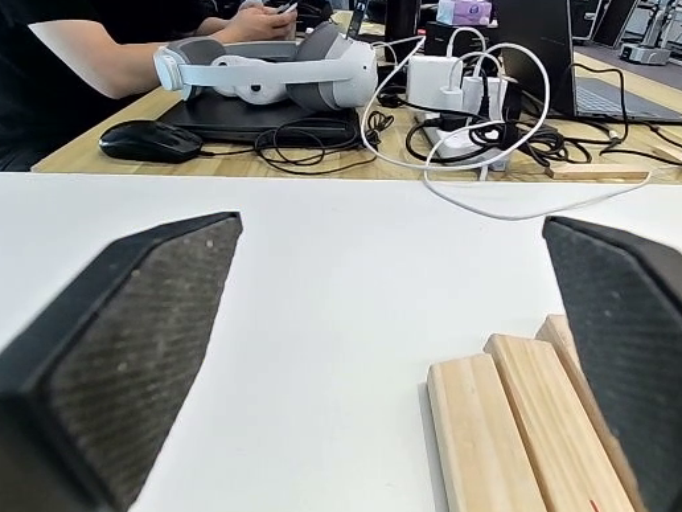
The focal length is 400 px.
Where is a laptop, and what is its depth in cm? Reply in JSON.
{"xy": [590, 103], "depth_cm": 75.7}
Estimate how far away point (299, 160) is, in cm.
46.4
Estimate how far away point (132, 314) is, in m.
0.060
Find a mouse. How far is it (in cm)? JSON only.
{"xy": [140, 140], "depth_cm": 42.6}
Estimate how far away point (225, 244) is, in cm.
8.7
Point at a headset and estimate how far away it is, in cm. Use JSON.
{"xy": [325, 72], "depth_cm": 49.5}
